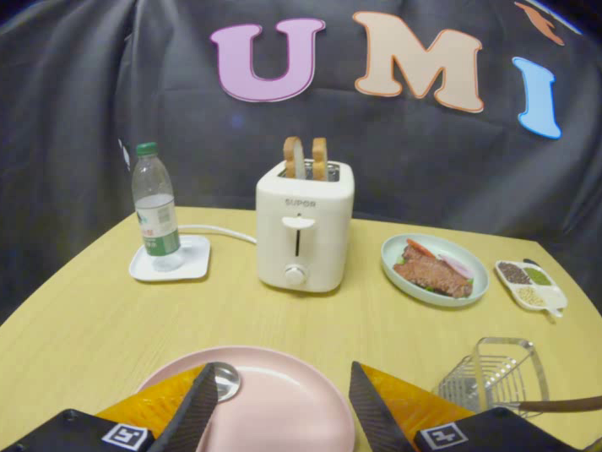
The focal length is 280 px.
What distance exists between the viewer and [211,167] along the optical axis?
727 millimetres

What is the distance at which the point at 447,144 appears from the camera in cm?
61.4

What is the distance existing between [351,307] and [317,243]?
0.116 meters

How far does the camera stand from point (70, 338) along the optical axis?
25.5cm

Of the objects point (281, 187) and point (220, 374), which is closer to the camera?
point (220, 374)

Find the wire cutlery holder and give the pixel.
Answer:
(492, 377)

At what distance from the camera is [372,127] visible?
63.1 centimetres

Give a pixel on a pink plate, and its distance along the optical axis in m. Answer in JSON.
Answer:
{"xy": [286, 436], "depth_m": 0.180}

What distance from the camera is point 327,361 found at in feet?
0.910

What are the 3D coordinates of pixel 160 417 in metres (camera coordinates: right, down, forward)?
(-0.053, 0.079, 0.068)

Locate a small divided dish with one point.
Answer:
(531, 284)

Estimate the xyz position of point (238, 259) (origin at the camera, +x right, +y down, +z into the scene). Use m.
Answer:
(-0.109, 0.066, 0.469)

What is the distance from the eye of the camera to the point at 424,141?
2.041 feet

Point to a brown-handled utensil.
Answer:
[566,405]

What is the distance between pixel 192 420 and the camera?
0.078 m

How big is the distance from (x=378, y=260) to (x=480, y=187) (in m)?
0.430

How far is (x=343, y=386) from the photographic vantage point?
0.245m

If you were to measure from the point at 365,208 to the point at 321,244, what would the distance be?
410 mm

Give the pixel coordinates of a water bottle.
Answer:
[155, 208]

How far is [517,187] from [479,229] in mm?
191

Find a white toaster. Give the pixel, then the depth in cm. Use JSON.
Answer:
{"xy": [303, 233], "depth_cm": 34.5}

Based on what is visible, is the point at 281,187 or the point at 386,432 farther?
the point at 281,187

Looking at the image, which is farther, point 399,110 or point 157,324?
point 399,110
